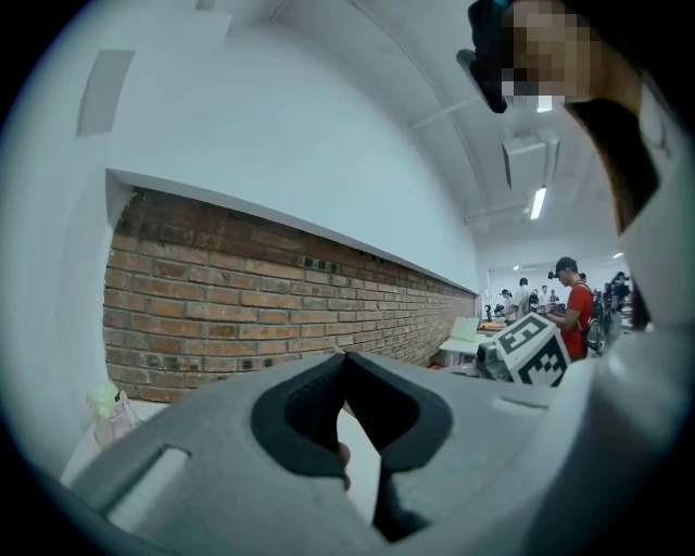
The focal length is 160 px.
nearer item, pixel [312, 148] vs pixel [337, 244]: Pixel [312, 148]
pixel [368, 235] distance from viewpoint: 0.76 m
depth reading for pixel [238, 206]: 0.44 m
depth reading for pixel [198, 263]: 0.42 m
